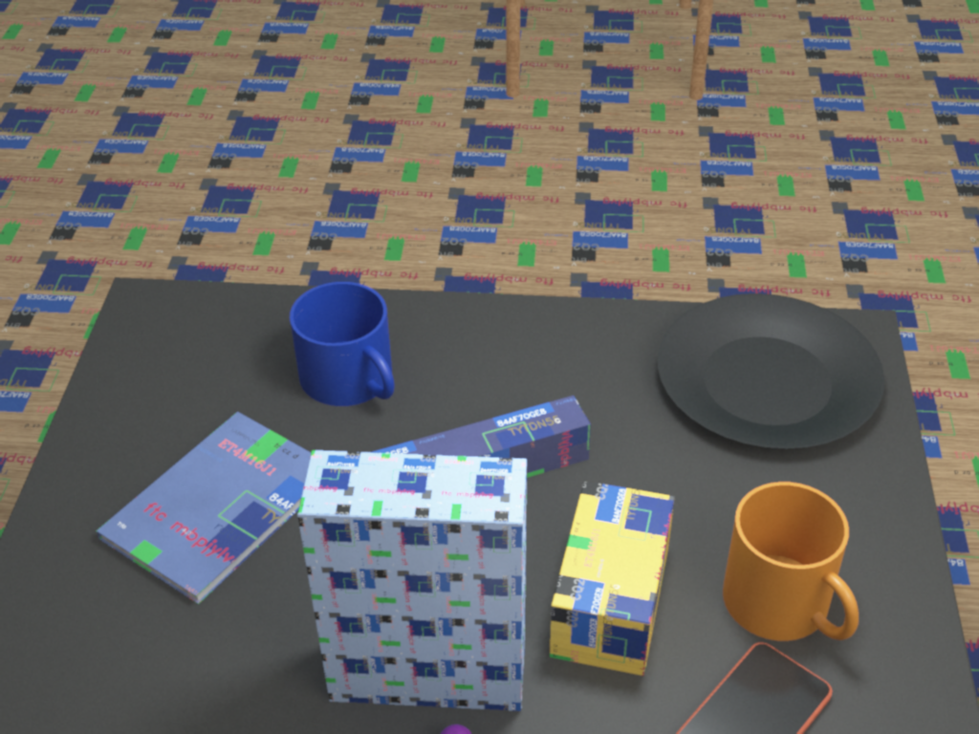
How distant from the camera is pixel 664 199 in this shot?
2521 millimetres

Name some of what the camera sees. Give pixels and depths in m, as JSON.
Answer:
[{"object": "book", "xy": [212, 507], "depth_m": 1.145}, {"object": "mug", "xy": [790, 539], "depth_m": 1.092}]

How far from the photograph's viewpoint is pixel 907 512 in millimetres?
1146

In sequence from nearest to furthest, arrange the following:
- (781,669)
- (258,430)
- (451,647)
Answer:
(451,647)
(781,669)
(258,430)

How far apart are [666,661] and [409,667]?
20.6 cm

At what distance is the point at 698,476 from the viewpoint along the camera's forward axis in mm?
1179

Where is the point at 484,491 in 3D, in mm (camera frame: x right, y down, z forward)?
(-3, 82, 877)

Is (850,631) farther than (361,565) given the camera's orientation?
Yes

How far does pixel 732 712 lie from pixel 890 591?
0.609 ft

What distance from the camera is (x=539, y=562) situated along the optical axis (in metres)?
1.112

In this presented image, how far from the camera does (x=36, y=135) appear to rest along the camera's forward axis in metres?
2.703

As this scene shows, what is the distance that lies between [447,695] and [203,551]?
0.824 feet

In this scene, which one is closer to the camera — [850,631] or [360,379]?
[850,631]

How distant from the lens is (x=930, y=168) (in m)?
2.582

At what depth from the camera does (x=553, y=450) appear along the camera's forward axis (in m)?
1.168

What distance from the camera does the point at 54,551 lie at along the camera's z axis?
3.696 feet

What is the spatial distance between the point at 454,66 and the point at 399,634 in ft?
6.882

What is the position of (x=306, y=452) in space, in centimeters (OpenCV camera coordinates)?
(-16.3, 7.6, 119.0)
